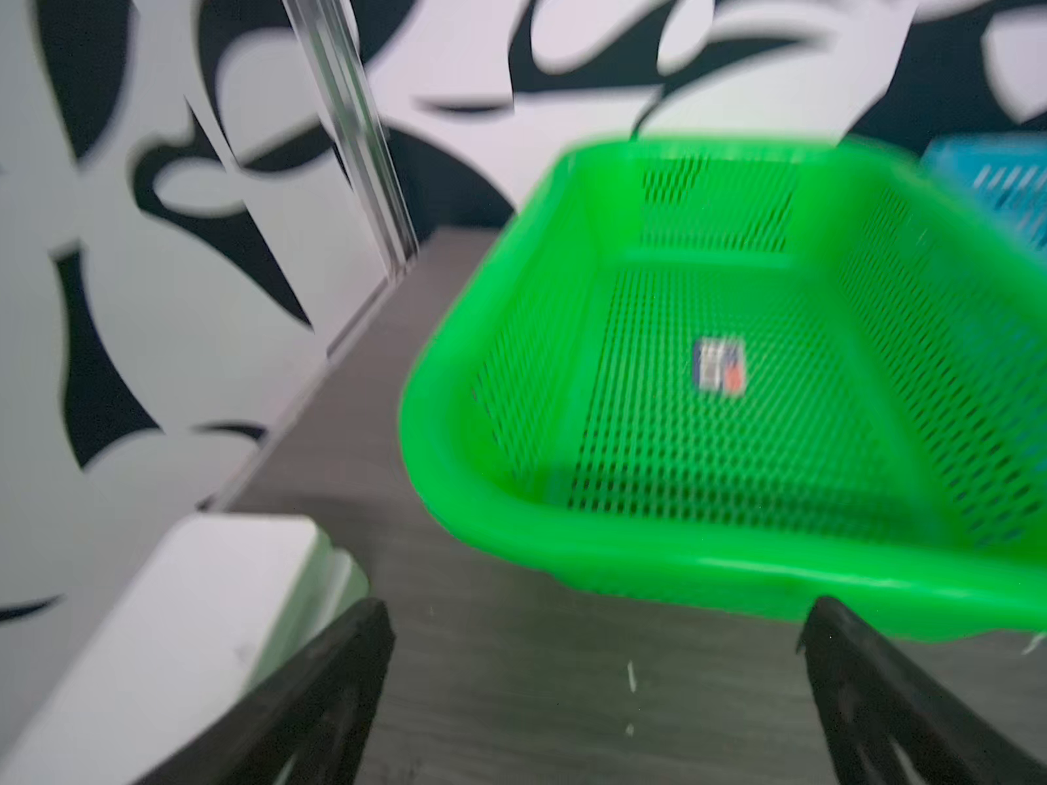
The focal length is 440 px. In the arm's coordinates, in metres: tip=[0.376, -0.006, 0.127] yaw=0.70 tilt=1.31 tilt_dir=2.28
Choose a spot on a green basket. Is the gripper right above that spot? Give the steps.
Green basket: pixel (949, 467)
Spot straight below the gripper: (598, 748)
Offset right in the picture ≈ 0.174 m
Offset up in the picture ≈ 0.095 m
Picture right, in the arm's axes = (cos(yaw), sin(yaw)) = (cos(0.70), sin(0.70)) = (0.765, 0.644)
Picture up, in the arm's axes = (-sin(yaw), cos(yaw)) = (-0.644, 0.765)
Move = offset right × picture right + offset up × picture up = 0.174 × (0.765, 0.644) + 0.095 × (-0.644, 0.765) = (0.072, 0.185) m
New position = tip + move = (0.376, -0.006) + (0.072, 0.185) = (0.448, 0.179) m
Distance to move = √(0.072² + 0.185²) = 0.199 m
Lined up (within 0.02 m)? 0.199 ≥ 0.02, so no
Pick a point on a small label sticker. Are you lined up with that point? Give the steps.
Small label sticker: pixel (717, 352)
Spot straight below the gripper: (598, 748)
Offset right in the picture ≈ 0.091 m
Offset up in the picture ≈ 0.211 m
Picture right, in the arm's axes = (cos(yaw), sin(yaw)) = (cos(0.70), sin(0.70)) = (0.765, 0.644)
Picture up, in the arm's axes = (-sin(yaw), cos(yaw)) = (-0.644, 0.765)
Move = offset right × picture right + offset up × picture up = 0.091 × (0.765, 0.644) + 0.211 × (-0.644, 0.765) = (-0.066, 0.220) m
New position = tip + move = (0.376, -0.006) + (-0.066, 0.220) = (0.310, 0.214) m
Distance to move = √((-0.066)² + 0.220²) = 0.230 m
Lined up (within 0.02 m)? 0.230 ≥ 0.02, so no
